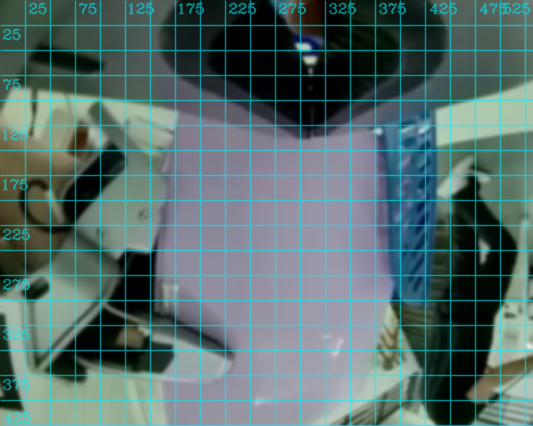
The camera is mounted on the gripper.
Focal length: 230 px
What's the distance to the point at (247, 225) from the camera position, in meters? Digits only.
0.160
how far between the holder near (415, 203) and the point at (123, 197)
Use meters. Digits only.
0.254
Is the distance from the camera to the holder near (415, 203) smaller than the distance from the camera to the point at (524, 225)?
Yes.
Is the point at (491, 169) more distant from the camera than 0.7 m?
Yes.
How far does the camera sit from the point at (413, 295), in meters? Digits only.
0.203
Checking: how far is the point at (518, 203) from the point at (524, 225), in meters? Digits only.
0.314
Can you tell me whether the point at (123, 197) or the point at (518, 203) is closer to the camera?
point at (123, 197)
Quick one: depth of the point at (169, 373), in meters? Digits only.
0.116
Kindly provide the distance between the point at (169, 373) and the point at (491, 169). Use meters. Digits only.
1.721
